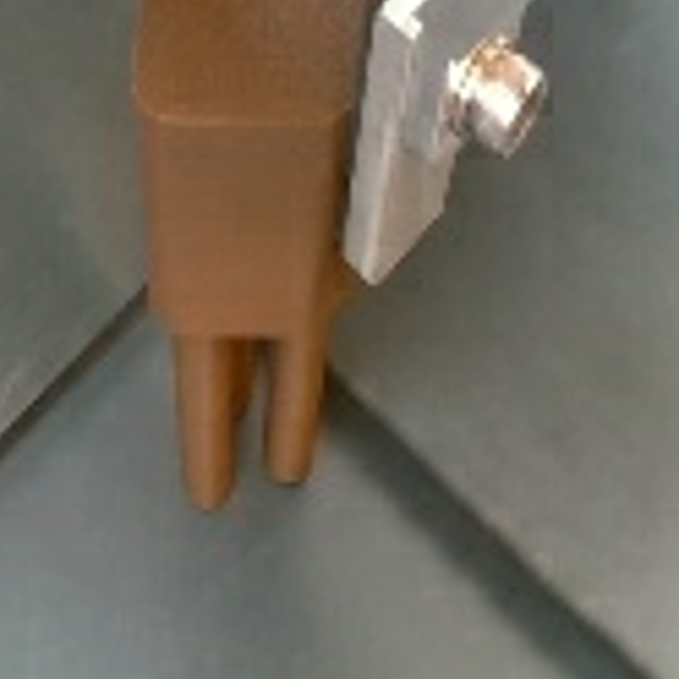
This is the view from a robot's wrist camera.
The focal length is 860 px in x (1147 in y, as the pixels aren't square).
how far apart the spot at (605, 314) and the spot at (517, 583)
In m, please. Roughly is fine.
0.05 m
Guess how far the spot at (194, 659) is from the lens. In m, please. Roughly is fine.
Around 0.19 m.
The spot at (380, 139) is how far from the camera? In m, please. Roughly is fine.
Maybe 0.12 m.
